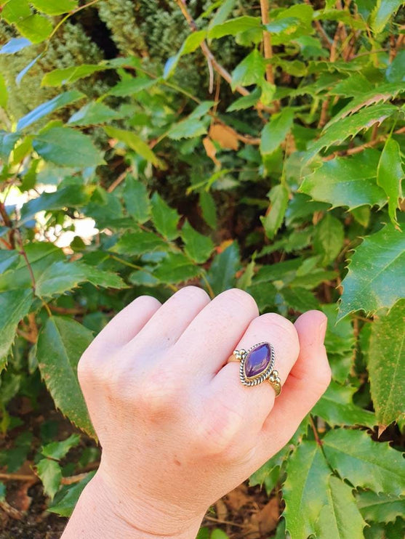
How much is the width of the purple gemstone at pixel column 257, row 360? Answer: 0.008m
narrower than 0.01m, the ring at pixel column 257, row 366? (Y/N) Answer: N
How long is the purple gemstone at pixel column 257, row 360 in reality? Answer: 0.013m
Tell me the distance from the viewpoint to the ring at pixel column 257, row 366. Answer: 0.256m
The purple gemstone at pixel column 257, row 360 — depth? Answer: 0.258m
